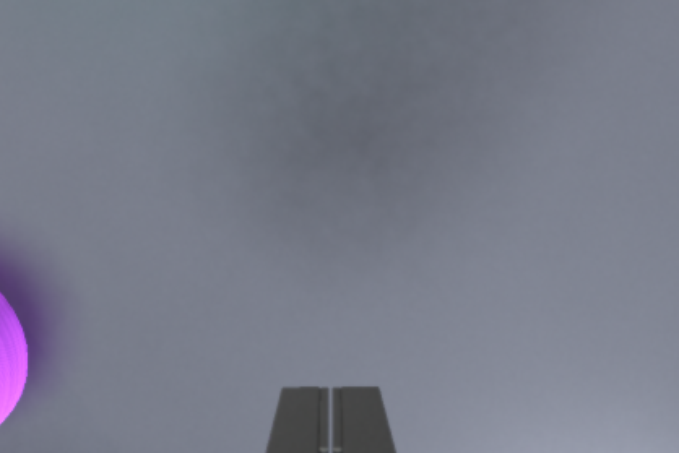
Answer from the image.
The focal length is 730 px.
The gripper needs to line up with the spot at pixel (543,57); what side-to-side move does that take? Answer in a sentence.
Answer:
To be in line with the spot at pixel (543,57), the fingertips should slide 2.4 in to the right.
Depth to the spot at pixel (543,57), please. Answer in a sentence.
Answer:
The camera sees the spot at pixel (543,57) at a depth of 8.1 in.
